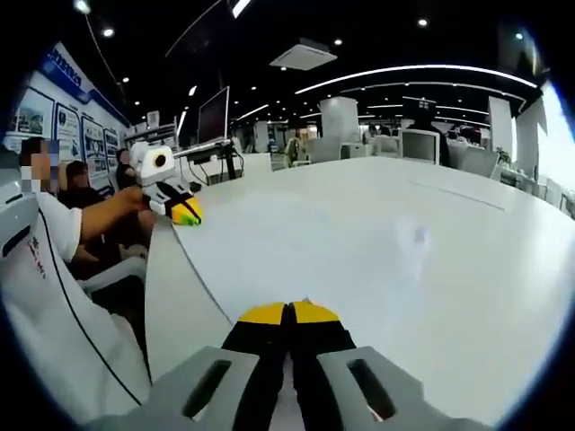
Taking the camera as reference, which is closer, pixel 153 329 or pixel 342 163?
pixel 153 329

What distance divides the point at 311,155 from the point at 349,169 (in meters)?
2.058

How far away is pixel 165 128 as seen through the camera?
139.36 inches

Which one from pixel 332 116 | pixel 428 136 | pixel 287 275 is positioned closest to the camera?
pixel 287 275

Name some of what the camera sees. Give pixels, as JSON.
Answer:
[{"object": "white sleeve", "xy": [45, 295]}]

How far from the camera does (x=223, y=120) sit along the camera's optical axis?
66.7 centimetres

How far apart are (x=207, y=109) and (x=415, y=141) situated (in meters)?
1.752

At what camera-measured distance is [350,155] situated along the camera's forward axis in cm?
345.5

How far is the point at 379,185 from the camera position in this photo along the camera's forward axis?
40.5 centimetres

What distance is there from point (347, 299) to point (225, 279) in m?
0.102

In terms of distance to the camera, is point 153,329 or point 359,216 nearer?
point 153,329

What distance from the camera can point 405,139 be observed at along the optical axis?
1.462m

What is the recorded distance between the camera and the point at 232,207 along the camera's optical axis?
34.0 centimetres

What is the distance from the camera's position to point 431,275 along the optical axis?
0.402 feet

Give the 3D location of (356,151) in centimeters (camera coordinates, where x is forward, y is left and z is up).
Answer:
(332.9, -131.8, 129.9)

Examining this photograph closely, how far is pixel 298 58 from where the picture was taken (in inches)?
97.20

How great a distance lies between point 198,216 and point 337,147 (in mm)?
2315

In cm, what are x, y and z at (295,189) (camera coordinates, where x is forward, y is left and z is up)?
(42.0, -1.6, 6.6)
